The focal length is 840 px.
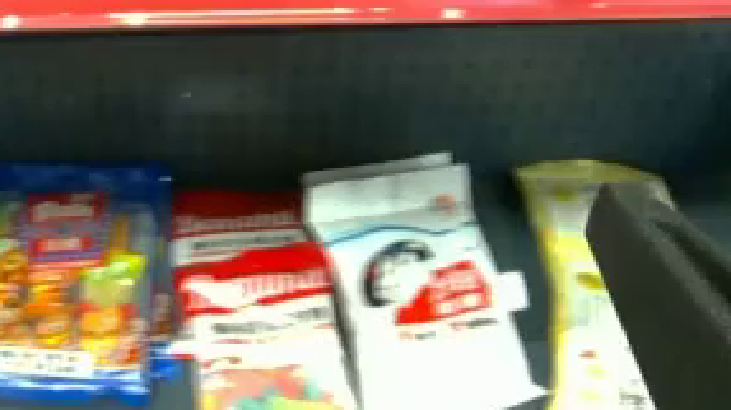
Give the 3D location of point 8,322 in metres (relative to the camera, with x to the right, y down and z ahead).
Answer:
(-0.270, 0.090, 0.597)

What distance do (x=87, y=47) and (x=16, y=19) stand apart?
39.2 centimetres

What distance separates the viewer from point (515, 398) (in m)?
0.646

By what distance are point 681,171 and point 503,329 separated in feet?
1.014

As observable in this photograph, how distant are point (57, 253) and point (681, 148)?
0.588 meters

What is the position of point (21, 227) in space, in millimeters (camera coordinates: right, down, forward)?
(-286, 19, 661)

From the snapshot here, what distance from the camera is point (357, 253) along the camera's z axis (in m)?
0.672

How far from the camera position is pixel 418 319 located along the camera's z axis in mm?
652

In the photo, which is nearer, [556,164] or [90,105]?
[90,105]

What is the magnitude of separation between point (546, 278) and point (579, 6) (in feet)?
1.436

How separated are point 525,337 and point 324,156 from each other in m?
0.241

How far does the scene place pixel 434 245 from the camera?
692 mm

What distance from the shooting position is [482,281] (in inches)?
26.78

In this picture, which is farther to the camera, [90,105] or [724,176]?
[724,176]

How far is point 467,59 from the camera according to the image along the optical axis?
0.746m

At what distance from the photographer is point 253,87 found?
0.720 m

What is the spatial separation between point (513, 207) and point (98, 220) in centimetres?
37.9

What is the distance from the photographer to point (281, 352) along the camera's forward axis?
2.030ft

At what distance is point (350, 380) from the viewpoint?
0.643 meters

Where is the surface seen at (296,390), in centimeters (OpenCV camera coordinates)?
(-5.1, 13.8, 61.1)
